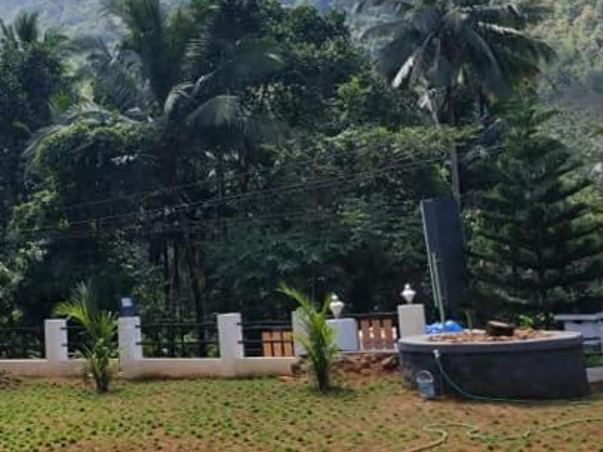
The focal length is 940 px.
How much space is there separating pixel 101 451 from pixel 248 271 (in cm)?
1142

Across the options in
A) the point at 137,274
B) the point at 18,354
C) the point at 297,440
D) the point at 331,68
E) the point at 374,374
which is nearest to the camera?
the point at 297,440

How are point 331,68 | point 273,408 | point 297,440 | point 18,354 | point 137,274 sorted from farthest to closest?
point 331,68 > point 137,274 > point 18,354 > point 273,408 > point 297,440

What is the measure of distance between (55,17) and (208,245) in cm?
5725

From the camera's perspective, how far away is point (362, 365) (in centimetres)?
1315

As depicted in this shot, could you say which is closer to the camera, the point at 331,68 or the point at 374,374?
the point at 374,374

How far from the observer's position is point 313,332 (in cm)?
1184

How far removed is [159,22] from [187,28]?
0.65 meters

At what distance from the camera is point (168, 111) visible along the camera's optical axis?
66.3ft

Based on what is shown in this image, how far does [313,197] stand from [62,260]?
5.69 m

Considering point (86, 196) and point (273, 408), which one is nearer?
point (273, 408)

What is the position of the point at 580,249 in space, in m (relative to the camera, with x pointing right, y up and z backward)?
(4.72, -0.34, -17.48)

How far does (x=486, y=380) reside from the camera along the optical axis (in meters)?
11.1

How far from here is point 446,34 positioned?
2205 centimetres

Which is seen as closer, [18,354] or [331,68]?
[18,354]

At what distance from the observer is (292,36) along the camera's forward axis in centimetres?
2498

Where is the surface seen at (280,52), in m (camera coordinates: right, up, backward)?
(-0.47, 4.06, -22.00)

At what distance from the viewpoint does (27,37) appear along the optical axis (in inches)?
1125

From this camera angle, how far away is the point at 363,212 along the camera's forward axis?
20187 mm

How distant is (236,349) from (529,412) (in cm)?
478

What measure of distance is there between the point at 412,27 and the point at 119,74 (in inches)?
271

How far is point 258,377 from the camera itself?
1347 centimetres

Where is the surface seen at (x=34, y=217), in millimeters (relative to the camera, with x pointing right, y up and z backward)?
(-6351, 171, -21987)
